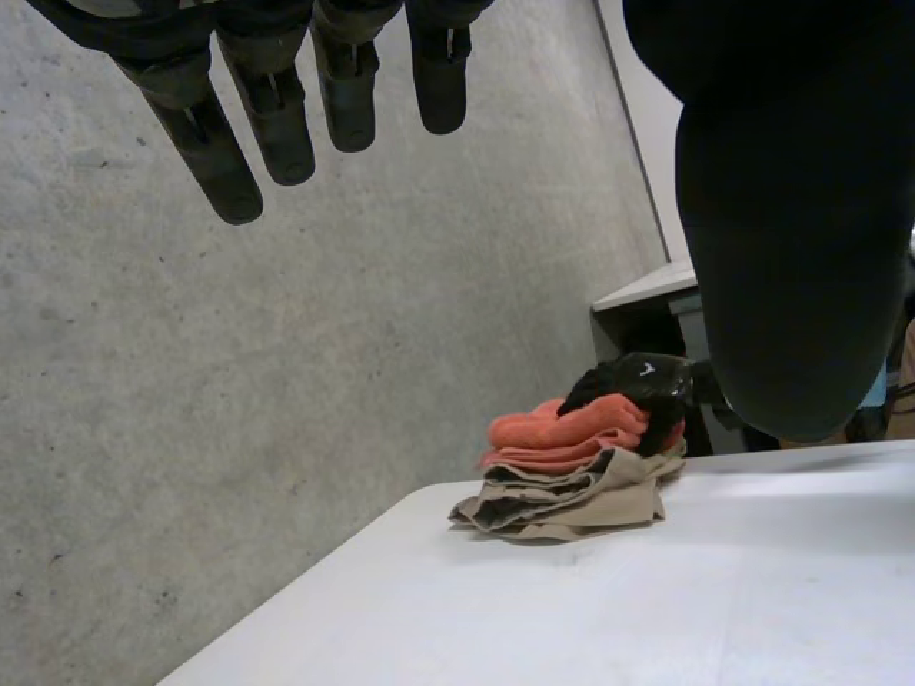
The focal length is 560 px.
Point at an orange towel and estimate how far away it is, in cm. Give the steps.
Location: (538, 429)
Edges: (490, 432), (644, 412)
Size in the image = sqrt((644 - 490)**2 + (432 - 412)**2) = 155 px
Real size ~ 19.3 cm
Depth = focal length * real size / size in the image = 560 * 19.3 / 155 = 69.7 cm
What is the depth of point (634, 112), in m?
2.55
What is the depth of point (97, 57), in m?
0.67
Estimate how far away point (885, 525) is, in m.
0.45
